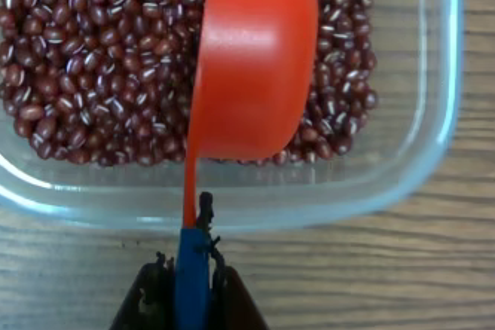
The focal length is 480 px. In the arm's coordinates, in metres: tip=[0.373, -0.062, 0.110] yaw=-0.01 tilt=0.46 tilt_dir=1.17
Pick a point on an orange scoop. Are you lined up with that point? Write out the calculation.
Orange scoop: pixel (259, 18)
Going straight down, the gripper lands at: (173, 231)
Offset right in the picture ≈ 0.021 m
Offset up in the picture ≈ 0.061 m
Picture right, in the arm's axes = (cos(yaw), sin(yaw)) = (cos(-0.01), sin(-0.01)) = (1.000, -0.010)
Picture up, in the arm's axes = (-sin(yaw), cos(yaw)) = (0.010, 1.000)
Move = offset right × picture right + offset up × picture up = 0.021 × (1.000, -0.010) + 0.061 × (0.010, 1.000) = (0.022, 0.061) m
Target = tip + move = (0.373, -0.062) + (0.022, 0.061) = (0.395, -0.001) m
Distance to move = √(0.022² + 0.061²) = 0.065 m
Lined up (within 0.02 m)? 0.065 ≥ 0.02, so no
